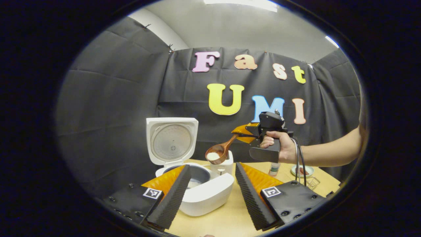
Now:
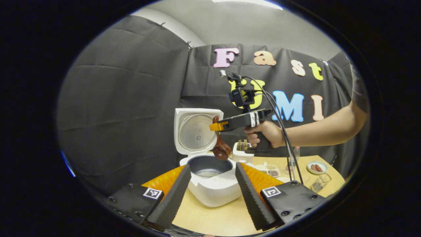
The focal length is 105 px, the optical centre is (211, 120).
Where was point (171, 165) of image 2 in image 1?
[150, 175]
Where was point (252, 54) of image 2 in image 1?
[233, 58]
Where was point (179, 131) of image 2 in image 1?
[151, 142]
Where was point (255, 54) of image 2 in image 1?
[236, 57]
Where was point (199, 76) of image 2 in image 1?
[177, 81]
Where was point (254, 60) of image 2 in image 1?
[235, 64]
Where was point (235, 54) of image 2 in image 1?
[216, 58]
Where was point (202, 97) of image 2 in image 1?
[179, 103]
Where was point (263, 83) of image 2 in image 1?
[242, 87]
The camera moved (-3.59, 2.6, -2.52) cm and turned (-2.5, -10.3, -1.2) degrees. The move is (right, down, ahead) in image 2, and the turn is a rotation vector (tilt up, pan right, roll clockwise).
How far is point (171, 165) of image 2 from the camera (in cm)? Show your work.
Same point in image 1: (150, 175)
Lens distortion: too large to triangulate
Estimated depth ≈ 98.9 cm
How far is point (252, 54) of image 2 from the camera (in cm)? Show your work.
Same point in image 1: (233, 58)
Lens distortion: too large to triangulate
Estimated depth ≈ 90.4 cm
